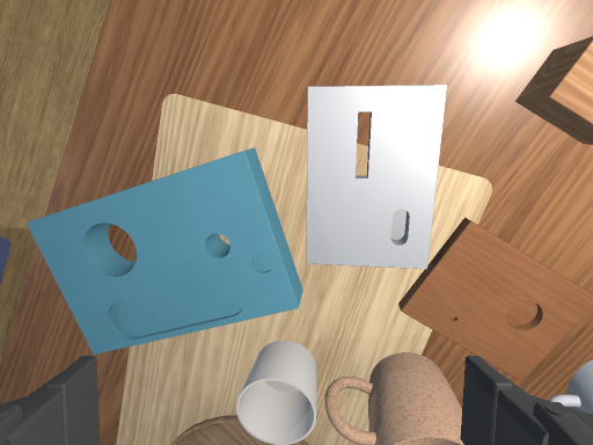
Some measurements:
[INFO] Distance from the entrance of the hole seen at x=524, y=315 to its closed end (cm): 0.9 centimetres
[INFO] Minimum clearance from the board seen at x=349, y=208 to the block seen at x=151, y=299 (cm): 1.4 centimetres
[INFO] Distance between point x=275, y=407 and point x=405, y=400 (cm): 13.6 centimetres
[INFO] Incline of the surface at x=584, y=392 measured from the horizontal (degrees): 87 degrees
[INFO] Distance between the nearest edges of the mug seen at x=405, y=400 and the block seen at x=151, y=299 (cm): 7.7 centimetres
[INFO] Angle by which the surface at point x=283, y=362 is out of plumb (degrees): 4 degrees
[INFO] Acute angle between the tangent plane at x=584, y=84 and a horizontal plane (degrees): 0 degrees
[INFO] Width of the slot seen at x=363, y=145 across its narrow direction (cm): 1.0 centimetres
